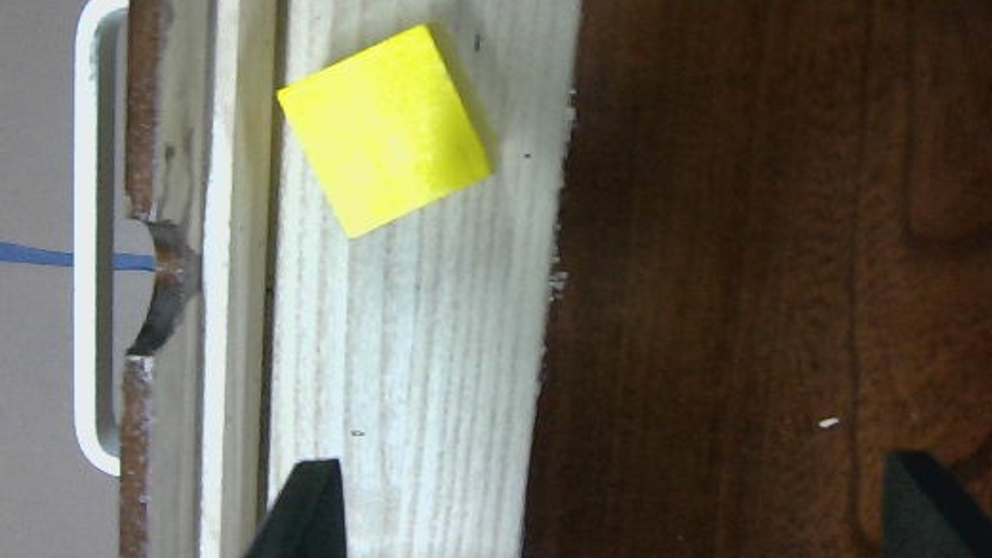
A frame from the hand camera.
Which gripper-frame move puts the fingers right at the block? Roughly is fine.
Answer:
Left by 3 in, up by 2 in, forward by 6 in
